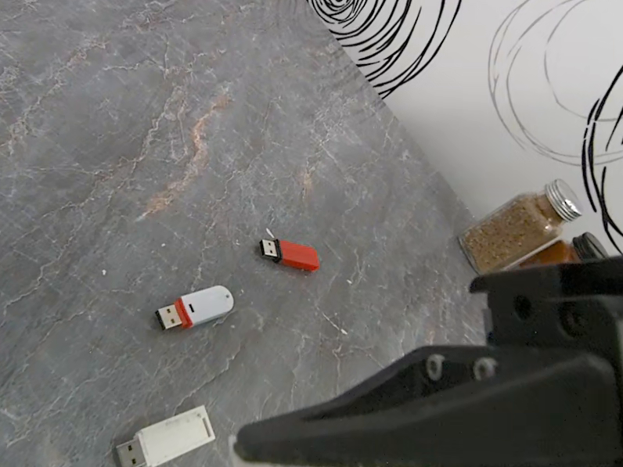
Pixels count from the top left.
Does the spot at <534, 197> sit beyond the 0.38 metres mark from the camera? Yes.
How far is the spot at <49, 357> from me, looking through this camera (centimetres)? It's about 24.7 centimetres away.
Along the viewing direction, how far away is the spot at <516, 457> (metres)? It's about 0.117 metres away.
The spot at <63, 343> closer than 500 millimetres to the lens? Yes.
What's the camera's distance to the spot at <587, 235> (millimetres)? It's roughly 562 millimetres from the lens.
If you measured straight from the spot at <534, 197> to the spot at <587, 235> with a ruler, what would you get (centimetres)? Best guess: 6.0 centimetres.
